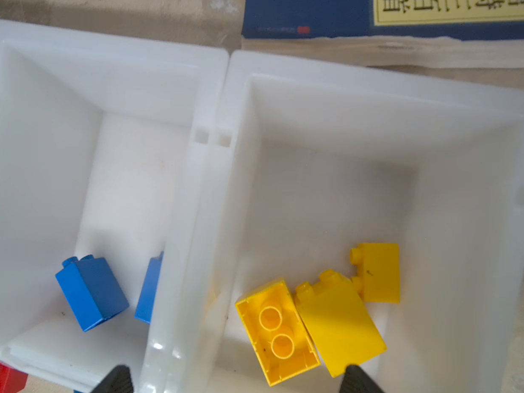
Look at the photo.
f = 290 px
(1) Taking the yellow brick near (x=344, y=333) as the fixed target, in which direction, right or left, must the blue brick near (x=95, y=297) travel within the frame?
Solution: right
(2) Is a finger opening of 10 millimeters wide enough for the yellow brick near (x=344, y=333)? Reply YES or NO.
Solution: NO
